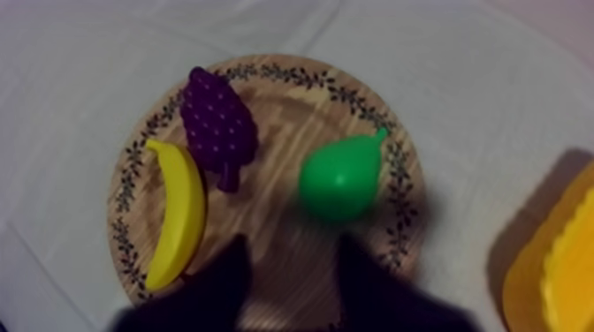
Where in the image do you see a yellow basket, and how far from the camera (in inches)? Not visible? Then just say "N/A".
<557, 266>, 6.8 in

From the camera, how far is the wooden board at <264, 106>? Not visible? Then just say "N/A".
approximately 13.0 in

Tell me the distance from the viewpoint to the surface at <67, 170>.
approximately 13.0 in

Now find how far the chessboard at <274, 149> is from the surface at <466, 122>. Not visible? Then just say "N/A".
N/A

